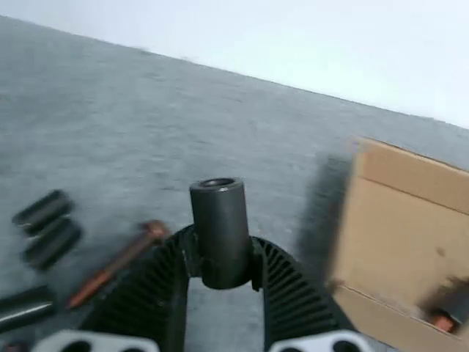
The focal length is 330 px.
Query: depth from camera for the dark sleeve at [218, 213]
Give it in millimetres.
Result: 105 millimetres
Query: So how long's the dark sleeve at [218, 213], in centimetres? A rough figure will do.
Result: 4 centimetres
